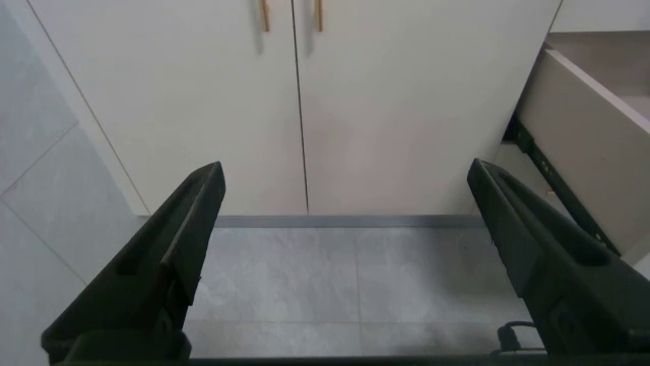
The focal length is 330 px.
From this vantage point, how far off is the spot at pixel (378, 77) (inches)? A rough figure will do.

I'd estimate 23 inches.

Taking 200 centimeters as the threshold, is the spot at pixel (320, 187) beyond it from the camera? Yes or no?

no

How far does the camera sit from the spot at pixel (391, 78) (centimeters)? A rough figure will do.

Its depth is about 58 centimeters.

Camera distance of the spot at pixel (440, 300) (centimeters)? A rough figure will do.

Somewhere near 80 centimeters.

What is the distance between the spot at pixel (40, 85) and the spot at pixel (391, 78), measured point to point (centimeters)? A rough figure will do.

60 centimeters

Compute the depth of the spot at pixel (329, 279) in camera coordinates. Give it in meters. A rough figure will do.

It's 0.86 meters away.

